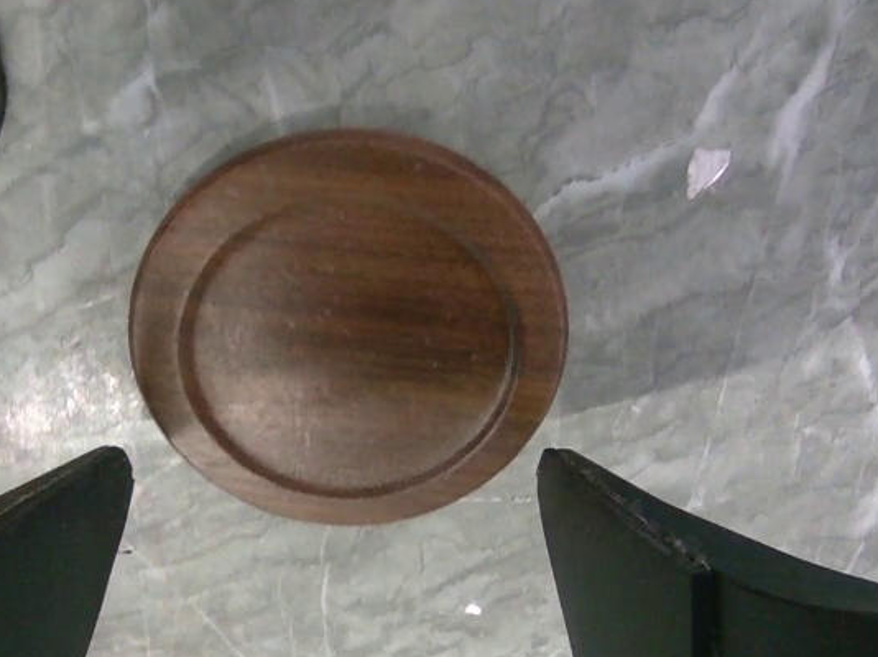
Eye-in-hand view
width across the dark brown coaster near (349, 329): 9 cm.
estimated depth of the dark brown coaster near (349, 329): 14 cm.
